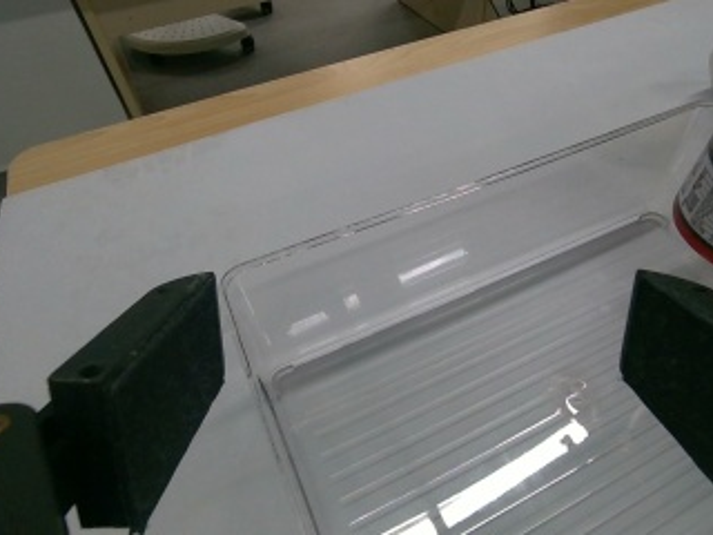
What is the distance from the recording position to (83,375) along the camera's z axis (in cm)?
6.5

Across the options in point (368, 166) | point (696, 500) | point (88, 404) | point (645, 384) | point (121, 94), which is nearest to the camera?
point (88, 404)

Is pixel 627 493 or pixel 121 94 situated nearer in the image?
pixel 627 493

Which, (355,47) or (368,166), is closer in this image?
(368,166)

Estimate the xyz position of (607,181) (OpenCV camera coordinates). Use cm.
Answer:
(14.0, -4.8, 26.4)

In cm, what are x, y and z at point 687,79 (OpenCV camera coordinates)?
(27.8, -15.8, 39.4)

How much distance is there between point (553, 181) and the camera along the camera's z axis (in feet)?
0.799

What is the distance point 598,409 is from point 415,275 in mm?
113

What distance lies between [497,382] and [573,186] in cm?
11.2

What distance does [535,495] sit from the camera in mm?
194

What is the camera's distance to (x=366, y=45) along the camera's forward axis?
5.844ft

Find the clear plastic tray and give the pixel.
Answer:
(364, 333)

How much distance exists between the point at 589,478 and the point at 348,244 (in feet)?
0.460

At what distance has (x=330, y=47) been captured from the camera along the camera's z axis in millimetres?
1782

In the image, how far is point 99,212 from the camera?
333 millimetres

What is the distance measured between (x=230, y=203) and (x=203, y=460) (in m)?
0.172

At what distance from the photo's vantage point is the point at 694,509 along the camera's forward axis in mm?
186

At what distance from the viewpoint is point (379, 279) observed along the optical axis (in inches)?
10.50
